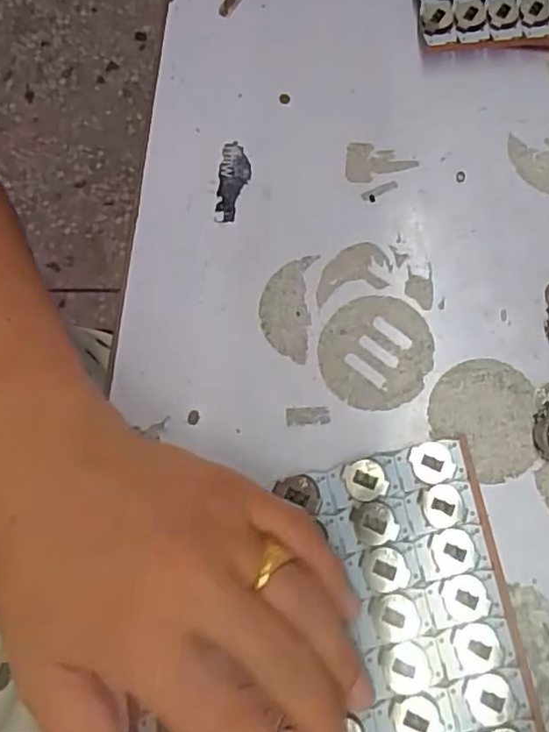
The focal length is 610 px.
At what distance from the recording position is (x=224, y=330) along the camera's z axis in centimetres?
30.7

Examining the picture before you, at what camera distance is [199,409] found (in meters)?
0.302

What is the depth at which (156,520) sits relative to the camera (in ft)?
0.790

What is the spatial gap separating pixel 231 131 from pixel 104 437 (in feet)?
0.563

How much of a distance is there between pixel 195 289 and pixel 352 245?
8.1 cm

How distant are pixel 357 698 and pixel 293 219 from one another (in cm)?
20.7

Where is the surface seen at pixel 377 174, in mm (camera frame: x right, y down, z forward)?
(53, -100, 305)

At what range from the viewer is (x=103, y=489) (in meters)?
0.242

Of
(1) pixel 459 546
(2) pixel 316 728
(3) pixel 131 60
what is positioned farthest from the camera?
(3) pixel 131 60

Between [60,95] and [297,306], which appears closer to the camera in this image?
[297,306]

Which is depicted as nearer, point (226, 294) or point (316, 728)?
point (316, 728)

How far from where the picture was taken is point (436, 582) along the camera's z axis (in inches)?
10.50

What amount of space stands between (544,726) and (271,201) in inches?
10.19

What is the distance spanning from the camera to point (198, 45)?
1.111 ft

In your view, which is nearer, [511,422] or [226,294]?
[511,422]

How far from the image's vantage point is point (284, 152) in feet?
1.041

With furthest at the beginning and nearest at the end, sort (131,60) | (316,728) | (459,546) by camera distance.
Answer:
1. (131,60)
2. (459,546)
3. (316,728)

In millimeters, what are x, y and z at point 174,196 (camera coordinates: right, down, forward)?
(-50, -89, 320)

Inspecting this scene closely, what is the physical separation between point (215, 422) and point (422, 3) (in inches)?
9.66

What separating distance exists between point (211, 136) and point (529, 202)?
172 mm

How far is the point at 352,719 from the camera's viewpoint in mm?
263

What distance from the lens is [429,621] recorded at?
0.266 meters

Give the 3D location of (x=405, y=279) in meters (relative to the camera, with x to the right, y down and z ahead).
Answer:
(0.065, -0.044, 0.294)
